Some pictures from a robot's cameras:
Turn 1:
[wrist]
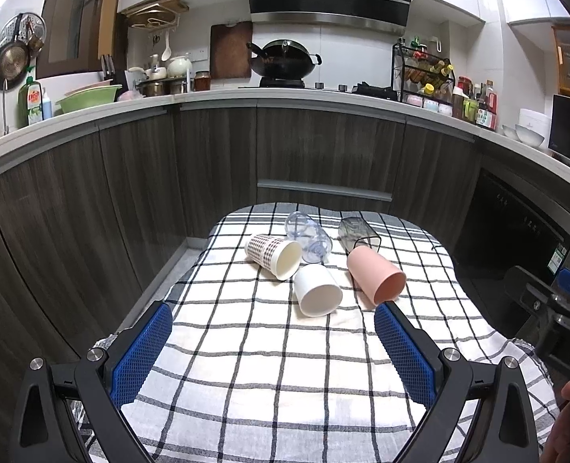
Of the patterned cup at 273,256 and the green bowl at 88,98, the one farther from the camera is the green bowl.
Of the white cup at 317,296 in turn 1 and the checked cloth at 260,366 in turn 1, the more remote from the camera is the white cup.
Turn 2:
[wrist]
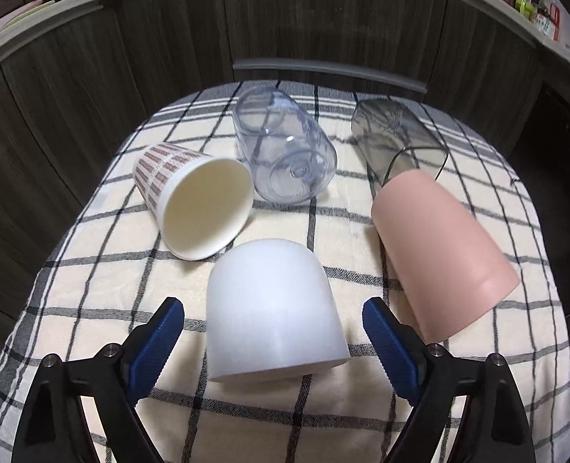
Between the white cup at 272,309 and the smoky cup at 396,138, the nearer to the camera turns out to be the white cup.
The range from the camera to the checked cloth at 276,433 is 10.7 centimetres.
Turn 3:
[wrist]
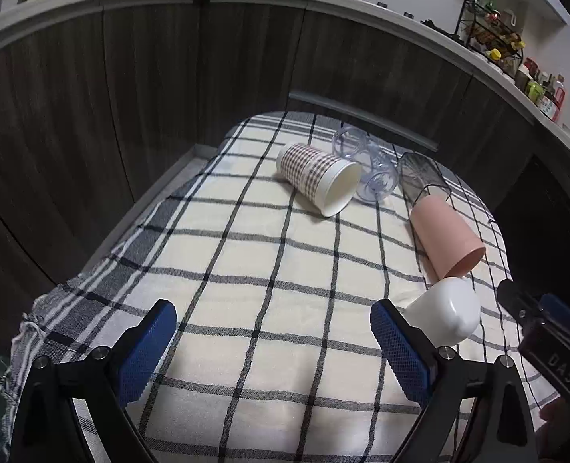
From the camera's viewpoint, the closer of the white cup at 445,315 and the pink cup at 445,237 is the white cup.
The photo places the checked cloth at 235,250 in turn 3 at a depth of 24.2 centimetres.
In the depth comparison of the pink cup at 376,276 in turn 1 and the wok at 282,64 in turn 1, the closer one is the pink cup.
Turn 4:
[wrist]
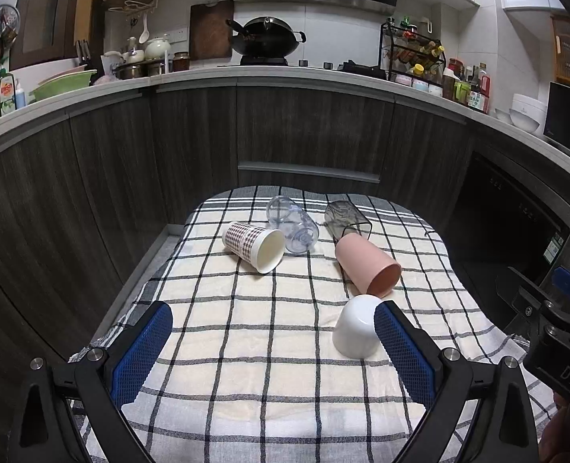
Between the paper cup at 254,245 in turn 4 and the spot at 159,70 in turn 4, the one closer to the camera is the paper cup at 254,245 in turn 4.
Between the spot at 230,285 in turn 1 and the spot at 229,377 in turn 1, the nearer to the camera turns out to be the spot at 229,377 in turn 1.
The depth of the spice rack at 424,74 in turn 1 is 99.1 centimetres.
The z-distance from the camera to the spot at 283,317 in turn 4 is 33.0 centimetres.
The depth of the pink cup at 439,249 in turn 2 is 11.7 centimetres.
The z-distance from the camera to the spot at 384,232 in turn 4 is 52.3 centimetres.
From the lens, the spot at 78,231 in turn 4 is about 54.6 centimetres away.
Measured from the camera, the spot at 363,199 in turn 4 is 64.7 centimetres away.
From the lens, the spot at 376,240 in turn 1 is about 50.2 centimetres away.
